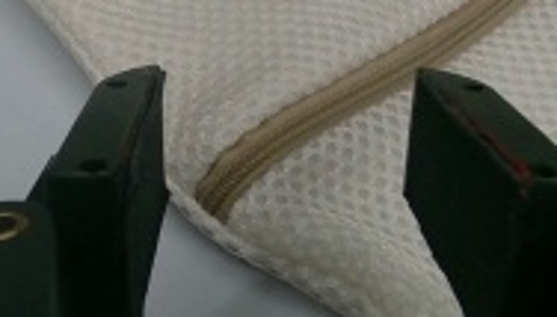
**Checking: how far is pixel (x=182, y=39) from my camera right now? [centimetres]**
16.2 centimetres

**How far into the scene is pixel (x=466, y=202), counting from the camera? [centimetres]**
8.5 centimetres

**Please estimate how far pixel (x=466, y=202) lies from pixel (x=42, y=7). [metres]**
0.121 metres

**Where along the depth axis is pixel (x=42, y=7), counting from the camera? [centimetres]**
15.9 centimetres

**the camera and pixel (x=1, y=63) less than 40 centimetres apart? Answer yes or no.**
yes

